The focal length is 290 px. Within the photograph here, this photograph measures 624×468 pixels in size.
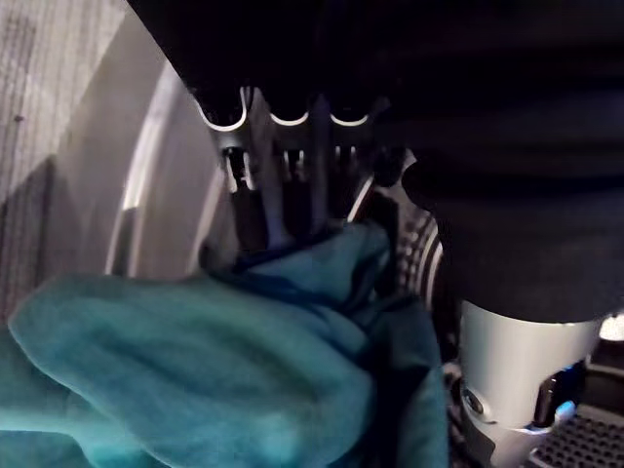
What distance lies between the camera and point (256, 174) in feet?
0.51

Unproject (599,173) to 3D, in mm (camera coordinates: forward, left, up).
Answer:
(68, -66, 17)

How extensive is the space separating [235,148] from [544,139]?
0.388 feet

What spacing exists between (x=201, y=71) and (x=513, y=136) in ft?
0.22

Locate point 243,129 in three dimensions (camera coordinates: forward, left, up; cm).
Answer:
(13.1, 3.3, 5.1)

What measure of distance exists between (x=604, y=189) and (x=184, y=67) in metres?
0.10

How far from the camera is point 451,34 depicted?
6.2 centimetres

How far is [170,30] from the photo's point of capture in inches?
2.51

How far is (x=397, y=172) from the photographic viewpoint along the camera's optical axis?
0.11 metres

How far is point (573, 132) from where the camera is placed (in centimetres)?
6.1

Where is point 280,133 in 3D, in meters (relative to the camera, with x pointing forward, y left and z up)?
(0.134, 0.017, 0.051)

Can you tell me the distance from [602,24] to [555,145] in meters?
0.03

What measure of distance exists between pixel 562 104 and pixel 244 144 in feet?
0.39

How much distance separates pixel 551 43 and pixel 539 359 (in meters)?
0.05

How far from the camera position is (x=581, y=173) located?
0.07 m

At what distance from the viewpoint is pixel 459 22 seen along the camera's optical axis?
6.1cm

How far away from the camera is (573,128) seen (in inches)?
2.38

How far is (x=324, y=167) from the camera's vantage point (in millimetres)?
118
